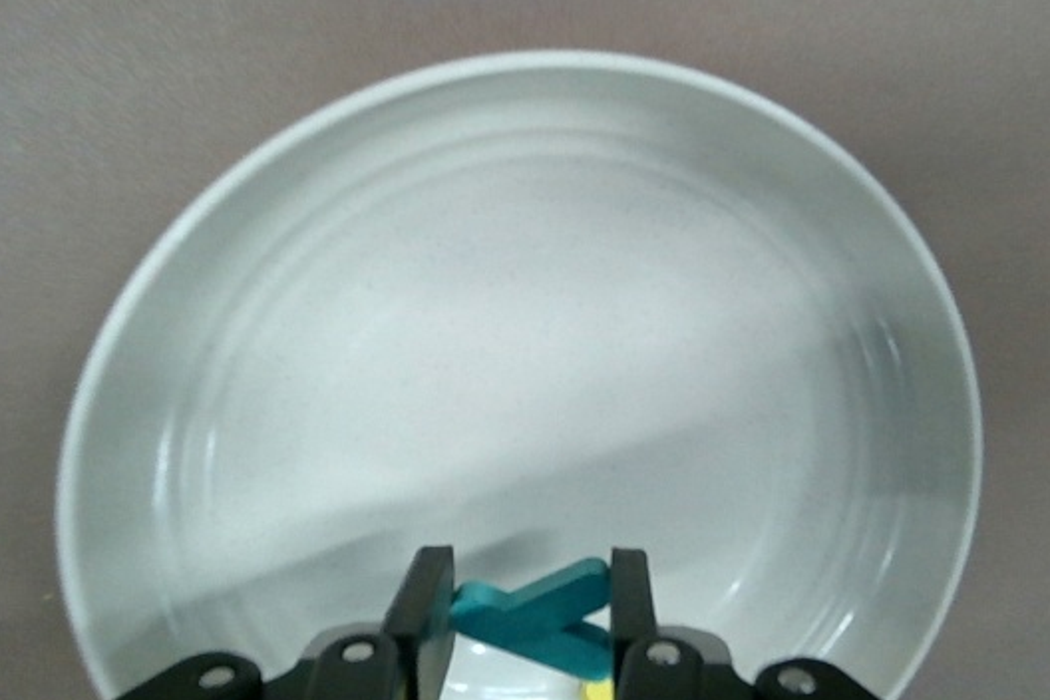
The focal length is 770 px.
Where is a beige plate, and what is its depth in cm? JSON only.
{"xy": [524, 66], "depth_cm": 13.8}
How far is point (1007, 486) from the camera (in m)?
0.21
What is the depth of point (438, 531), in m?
0.18
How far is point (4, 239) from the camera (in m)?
0.16
